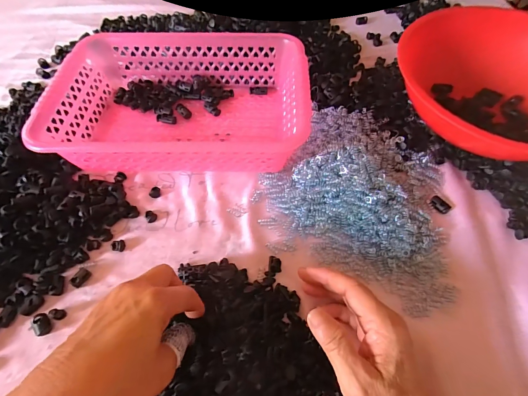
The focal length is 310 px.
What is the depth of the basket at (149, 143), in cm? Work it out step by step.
Edges: (30, 111), (313, 111)
Physical size ≈ 37.0 cm
Size in pixels = 313 - 30 = 283 px
Depth = focal length · physical size / size in pixels = 310 · 37.0 / 283 = 40.5 cm
